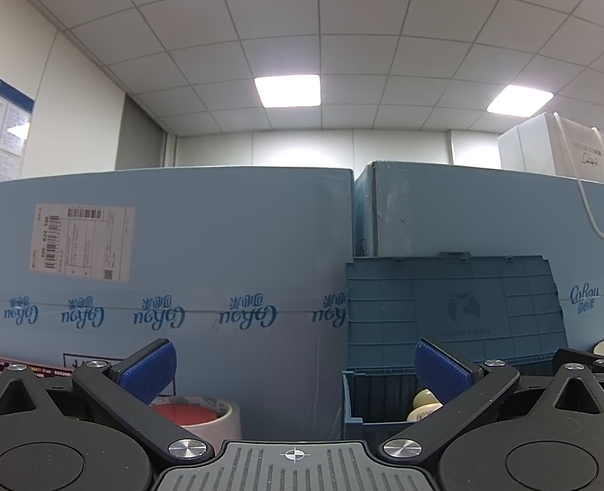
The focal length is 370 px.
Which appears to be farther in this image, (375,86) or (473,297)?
(375,86)

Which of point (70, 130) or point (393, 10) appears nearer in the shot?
point (393, 10)

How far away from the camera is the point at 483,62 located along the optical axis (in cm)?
254.7

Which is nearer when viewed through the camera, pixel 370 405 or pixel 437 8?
pixel 370 405

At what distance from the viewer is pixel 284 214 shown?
35.1 centimetres

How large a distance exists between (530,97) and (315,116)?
231.4 cm

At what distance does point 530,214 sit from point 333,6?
7.703 feet

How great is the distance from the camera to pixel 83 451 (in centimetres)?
5.5

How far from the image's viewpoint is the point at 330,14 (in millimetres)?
2165

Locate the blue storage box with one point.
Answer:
(354, 409)

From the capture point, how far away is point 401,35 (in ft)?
7.71

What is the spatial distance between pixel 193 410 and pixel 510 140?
511 mm

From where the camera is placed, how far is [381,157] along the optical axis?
405.8 centimetres

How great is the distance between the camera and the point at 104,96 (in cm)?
275.4

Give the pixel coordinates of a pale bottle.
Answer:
(424, 402)

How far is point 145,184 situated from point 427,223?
279 mm

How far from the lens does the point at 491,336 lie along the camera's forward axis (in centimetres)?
27.7

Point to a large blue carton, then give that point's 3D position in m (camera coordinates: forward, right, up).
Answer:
(197,257), at (0.342, -0.100, -0.011)

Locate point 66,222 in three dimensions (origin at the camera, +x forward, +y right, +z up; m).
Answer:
(0.332, -0.250, 0.026)

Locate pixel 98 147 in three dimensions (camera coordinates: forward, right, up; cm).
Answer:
(273.2, -174.4, 85.3)
